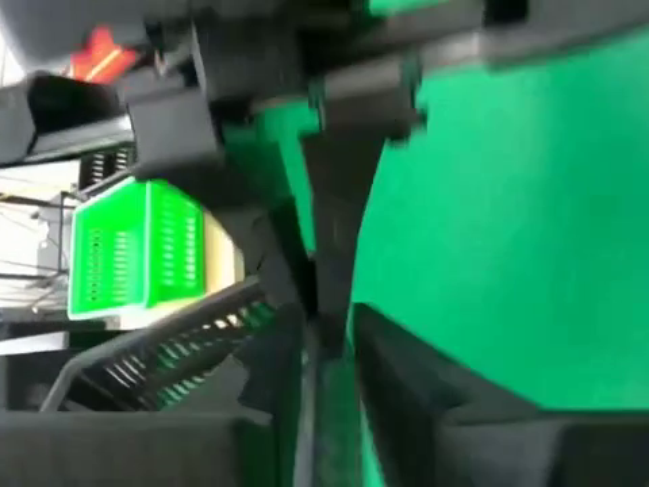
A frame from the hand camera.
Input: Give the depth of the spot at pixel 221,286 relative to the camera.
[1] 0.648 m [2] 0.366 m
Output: 2
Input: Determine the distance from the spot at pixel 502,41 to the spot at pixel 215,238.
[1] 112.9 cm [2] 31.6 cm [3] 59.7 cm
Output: 2
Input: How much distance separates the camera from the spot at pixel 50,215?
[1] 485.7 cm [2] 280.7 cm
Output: 2
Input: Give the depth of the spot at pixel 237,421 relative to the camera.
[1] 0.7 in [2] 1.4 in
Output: 2
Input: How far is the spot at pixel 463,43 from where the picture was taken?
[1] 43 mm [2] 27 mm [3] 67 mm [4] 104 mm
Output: 4
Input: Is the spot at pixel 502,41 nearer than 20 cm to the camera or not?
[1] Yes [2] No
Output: 1
